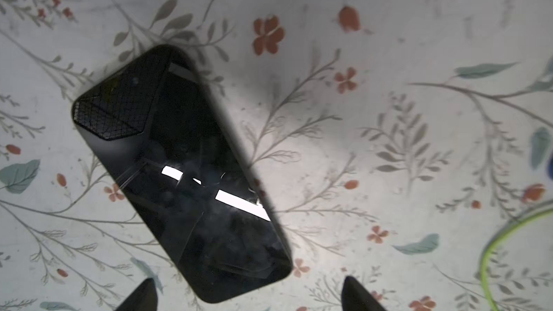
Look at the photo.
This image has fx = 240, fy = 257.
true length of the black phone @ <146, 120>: 5.7 in
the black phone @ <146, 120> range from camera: 4.8 in
